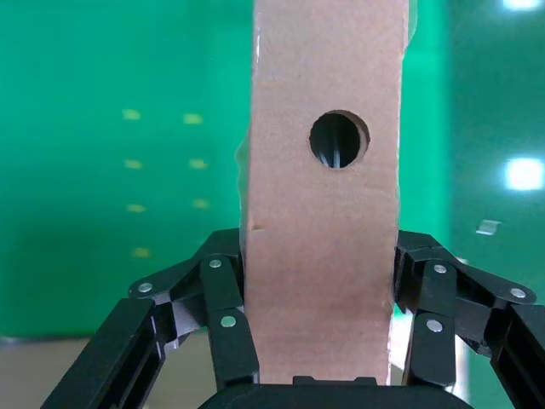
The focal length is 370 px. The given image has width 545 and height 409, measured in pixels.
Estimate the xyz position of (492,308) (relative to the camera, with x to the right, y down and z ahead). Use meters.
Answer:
(0.062, 0.029, 0.100)

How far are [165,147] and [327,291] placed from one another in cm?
38.7

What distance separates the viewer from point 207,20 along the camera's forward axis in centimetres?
48.2

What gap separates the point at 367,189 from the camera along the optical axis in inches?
4.70

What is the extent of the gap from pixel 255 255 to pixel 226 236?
0.84 inches

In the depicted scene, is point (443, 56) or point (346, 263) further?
point (443, 56)

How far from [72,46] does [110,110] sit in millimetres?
89

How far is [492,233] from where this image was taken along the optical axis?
50.6 cm

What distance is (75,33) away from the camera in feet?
1.515

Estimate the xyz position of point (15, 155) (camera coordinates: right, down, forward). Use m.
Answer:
(-0.296, -0.057, 0.445)

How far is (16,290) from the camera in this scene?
1.426 ft

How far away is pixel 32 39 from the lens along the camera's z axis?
1.498 feet

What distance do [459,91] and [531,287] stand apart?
30.1 cm

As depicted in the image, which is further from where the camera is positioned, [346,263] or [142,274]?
[142,274]

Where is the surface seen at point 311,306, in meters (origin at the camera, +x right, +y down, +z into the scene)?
(0.013, 0.034, 0.122)

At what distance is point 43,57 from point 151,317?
18.72 inches

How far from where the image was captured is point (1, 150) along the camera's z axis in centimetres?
44.4

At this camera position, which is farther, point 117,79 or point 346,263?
point 117,79

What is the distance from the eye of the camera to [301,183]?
11.9 centimetres

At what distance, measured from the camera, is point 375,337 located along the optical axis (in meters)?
0.123

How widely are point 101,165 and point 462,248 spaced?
48.2 centimetres
